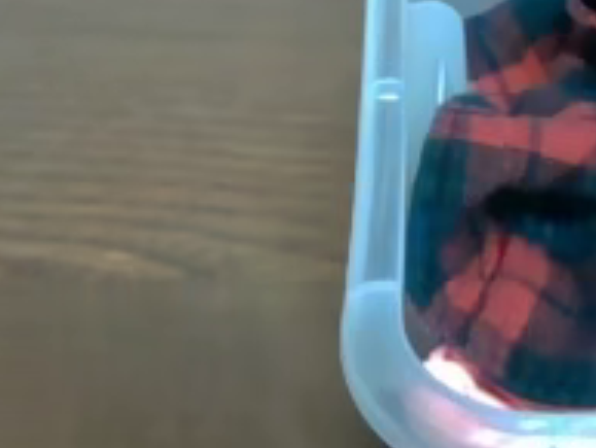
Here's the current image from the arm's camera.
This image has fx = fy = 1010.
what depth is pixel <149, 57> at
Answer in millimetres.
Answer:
It's roughly 446 mm from the lens.
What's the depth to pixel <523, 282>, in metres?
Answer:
Roughly 0.243 m.
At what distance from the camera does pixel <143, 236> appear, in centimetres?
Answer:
36.7 cm.
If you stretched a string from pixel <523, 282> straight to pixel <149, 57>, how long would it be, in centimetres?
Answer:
Somewhere around 25.0 cm.
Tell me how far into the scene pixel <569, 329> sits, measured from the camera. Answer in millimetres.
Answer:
It's roughly 232 mm from the lens.
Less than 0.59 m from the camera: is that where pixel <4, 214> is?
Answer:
Yep
